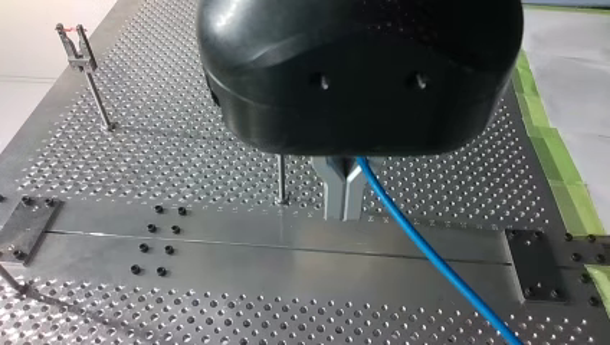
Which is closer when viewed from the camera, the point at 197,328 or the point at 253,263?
the point at 197,328

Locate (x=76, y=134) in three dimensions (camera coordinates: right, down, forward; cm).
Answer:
(-35.1, -7.2, 66.5)

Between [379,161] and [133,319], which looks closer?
[133,319]

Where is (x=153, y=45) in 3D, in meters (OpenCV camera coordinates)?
(-0.297, -0.262, 0.839)

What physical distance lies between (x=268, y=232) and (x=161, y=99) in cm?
32.7

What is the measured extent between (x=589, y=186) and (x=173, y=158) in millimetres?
600

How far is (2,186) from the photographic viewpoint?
1.943 feet

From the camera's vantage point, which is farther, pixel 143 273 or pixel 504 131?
pixel 504 131

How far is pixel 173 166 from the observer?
62.7 centimetres

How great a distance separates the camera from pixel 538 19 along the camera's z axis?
961mm

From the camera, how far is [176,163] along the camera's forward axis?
2.071ft

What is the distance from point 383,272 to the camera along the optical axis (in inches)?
20.47

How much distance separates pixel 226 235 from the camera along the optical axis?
549mm

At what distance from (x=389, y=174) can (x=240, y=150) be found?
8.73 inches

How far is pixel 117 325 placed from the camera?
1.530ft

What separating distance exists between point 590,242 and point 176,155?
1.874ft

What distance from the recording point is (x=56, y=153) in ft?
2.091

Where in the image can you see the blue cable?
[433, 259]
